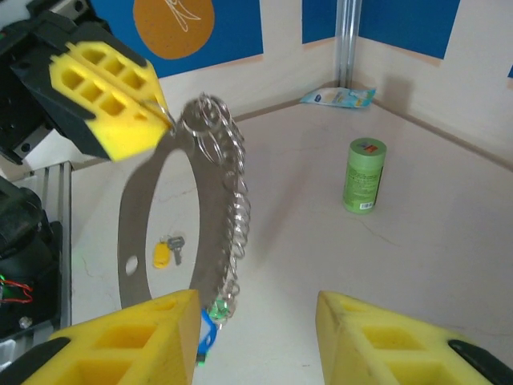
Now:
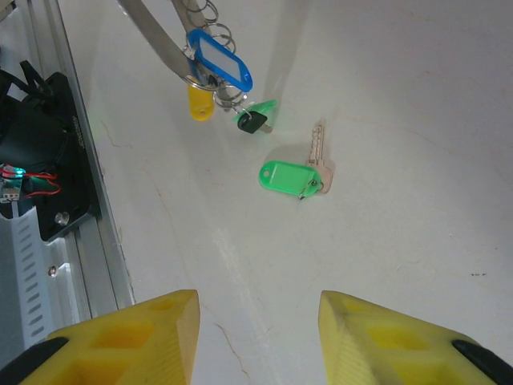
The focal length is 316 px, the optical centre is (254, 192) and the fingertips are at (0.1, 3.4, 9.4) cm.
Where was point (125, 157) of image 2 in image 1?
[95, 284]
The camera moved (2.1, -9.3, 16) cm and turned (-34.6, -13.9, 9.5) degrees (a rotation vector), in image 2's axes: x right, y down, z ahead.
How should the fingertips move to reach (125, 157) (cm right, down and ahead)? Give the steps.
Match in image 1: (95, 284)
Lens distortion: small
With the camera's turn undone = (95, 284) rotated by (34.6, 13.9, -9.5) degrees = (184, 105)
Shift in x = 184 - 125 = 59 px
Pixels from centre = 184 - 254 = -70 px
Depth = (focal length * move right - pixels from centre * move ahead) / shift = (316 * 2.1 - (-70) * 16) / 59 = (663.6 - (-1120)) / 59 = 1783.6 / 59 = 30.2 cm
Right of the camera: about -12.5 cm
Down from the camera: about -3.4 cm
From the fingertips = (right, down, depth) - fingertips = (-12.5, -3.4, 30.2) - (0.1, 3.4, 9.4) = (-12.6, -6.8, 20.8) cm
Between the fingers? no
